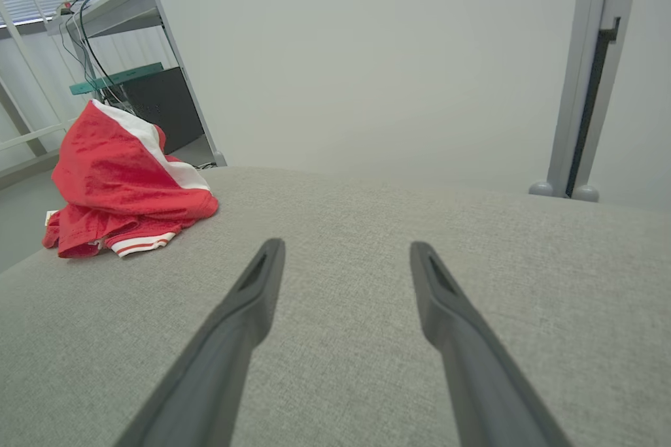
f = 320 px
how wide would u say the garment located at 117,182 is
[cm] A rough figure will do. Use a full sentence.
To fit around the garment located at 117,182, the fingers should spread 17 centimetres.
